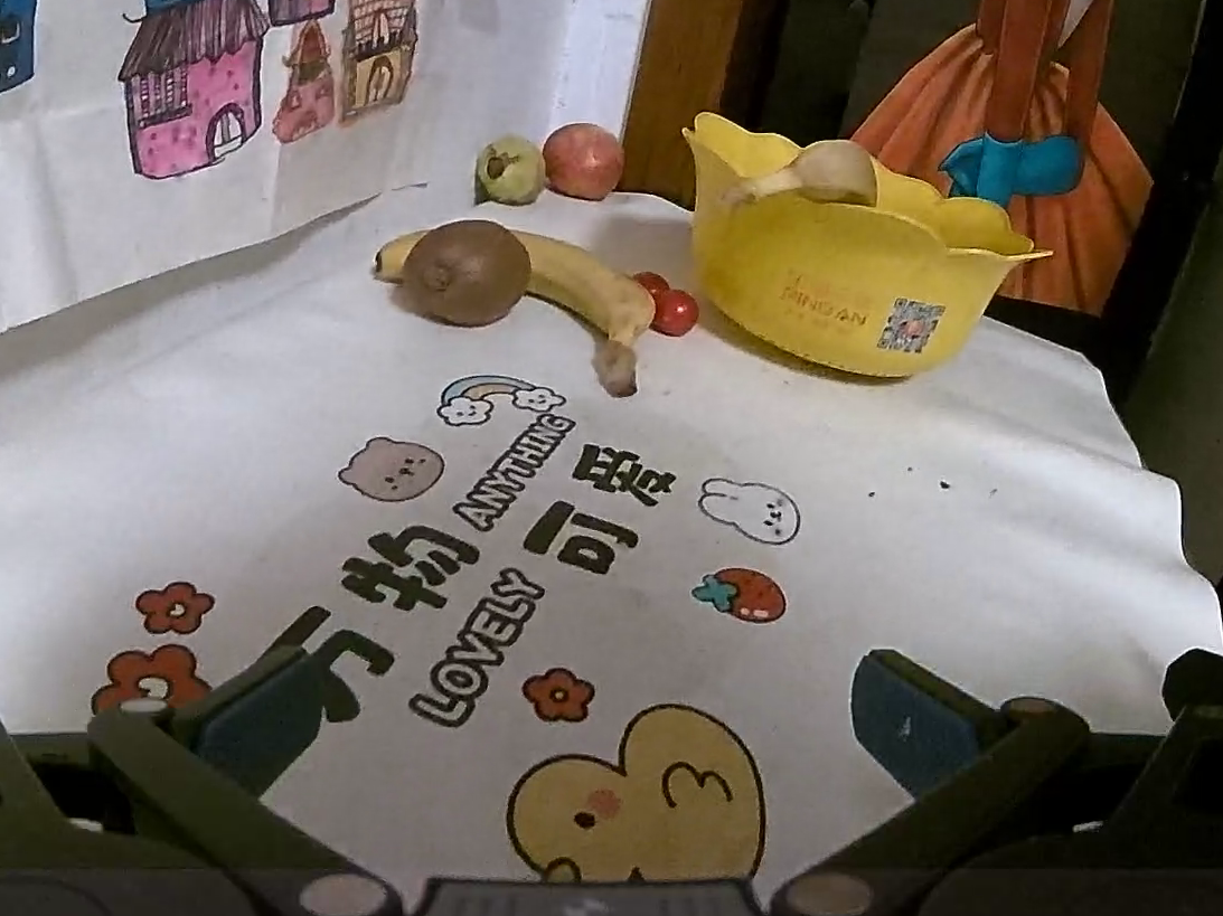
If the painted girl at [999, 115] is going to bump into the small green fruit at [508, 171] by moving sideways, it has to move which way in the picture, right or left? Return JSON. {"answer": "left"}
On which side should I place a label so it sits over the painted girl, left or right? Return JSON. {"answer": "right"}
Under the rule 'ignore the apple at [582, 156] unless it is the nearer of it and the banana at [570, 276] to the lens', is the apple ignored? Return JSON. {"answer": "yes"}
